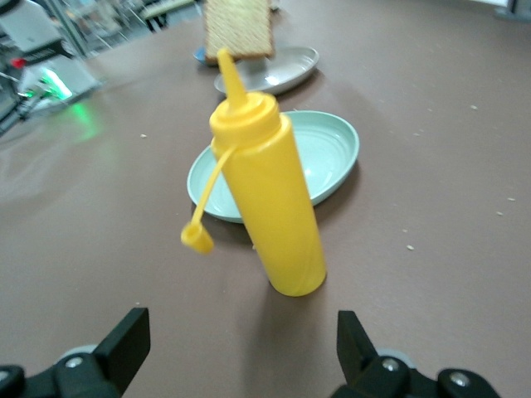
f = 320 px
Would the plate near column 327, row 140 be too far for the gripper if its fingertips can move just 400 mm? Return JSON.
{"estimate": false}

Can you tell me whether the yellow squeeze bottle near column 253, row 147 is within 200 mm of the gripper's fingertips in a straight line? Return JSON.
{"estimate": true}

